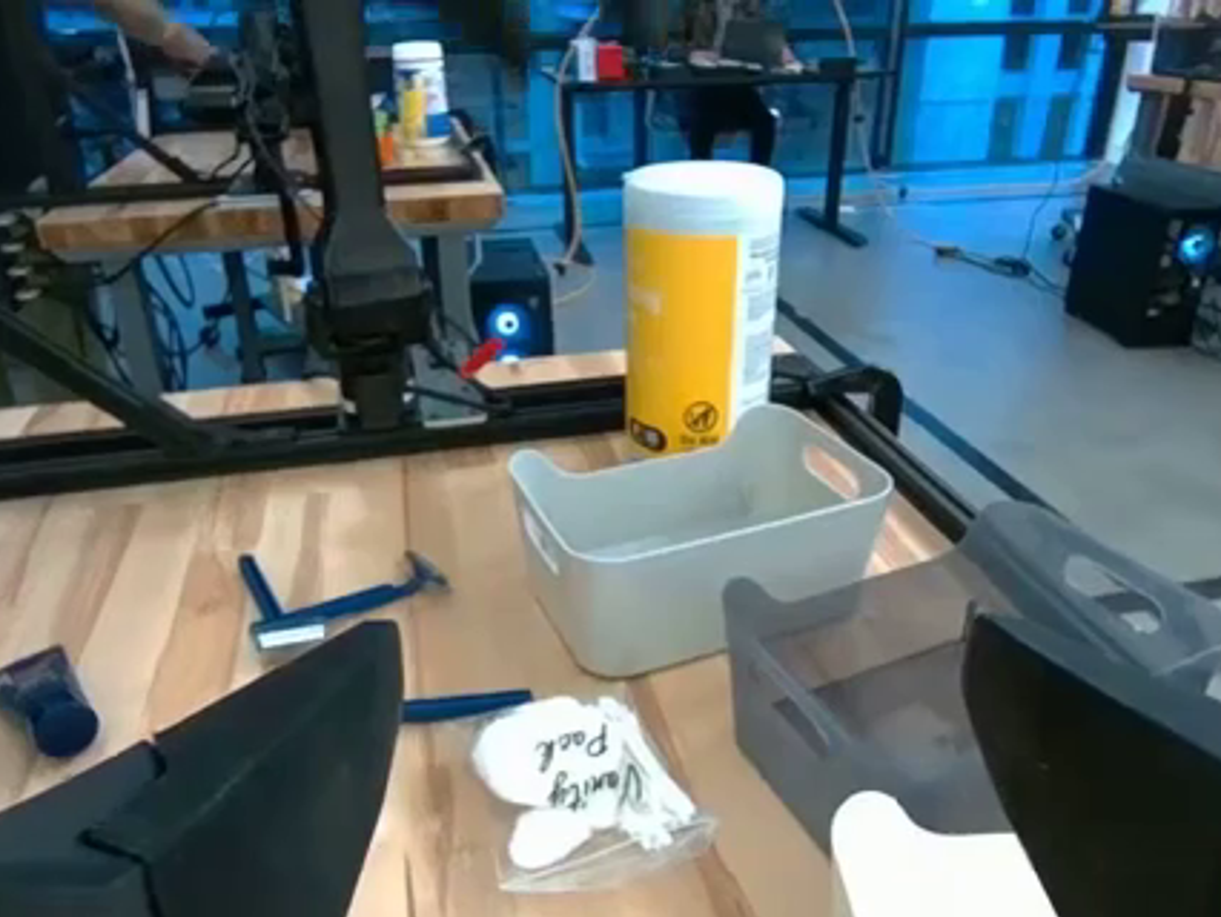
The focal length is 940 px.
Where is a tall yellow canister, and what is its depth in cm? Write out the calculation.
Position in the image: (700, 204)
Endpoints: (629, 308), (775, 308)
Apparent size = 775 - 629 = 146 px
Physical size ≈ 10.0 cm
Depth = focal length * physical size / apparent size = 940 * 10.0 / 146 = 64.4 cm
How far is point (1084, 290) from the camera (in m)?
3.631
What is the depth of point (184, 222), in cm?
158.6
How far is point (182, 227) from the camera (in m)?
1.597
